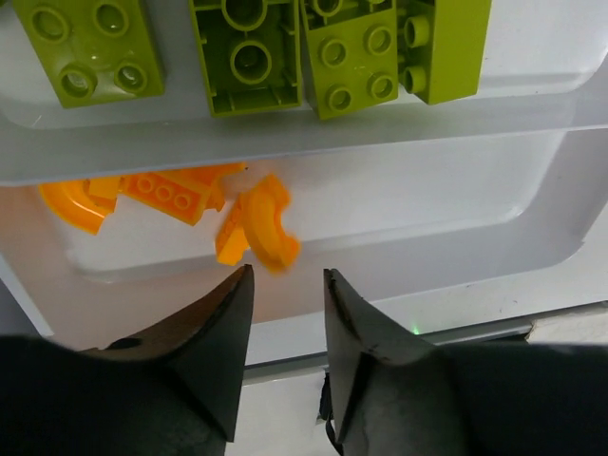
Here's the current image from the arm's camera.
[request] If the picture loses rows of pixels from its top, does the green lego located at (x=93, y=47) outlast the orange lego located at (x=68, y=199)?
[reply] No
[request] Suppose a check flags an error unless the green lego located at (x=93, y=47) sits right of the gripper from the camera's view. Would the check pass?
[reply] No
[request] Relative to the gripper in the camera image, which side does the green lego located at (x=93, y=47) leave unoccupied, right or left?
[reply] Right
[request] Using top-left origin pixel coordinates, which of the green lego located at (x=93, y=47) or the orange lego located at (x=68, y=199) has the maximum vertical coordinate?
[reply] The orange lego
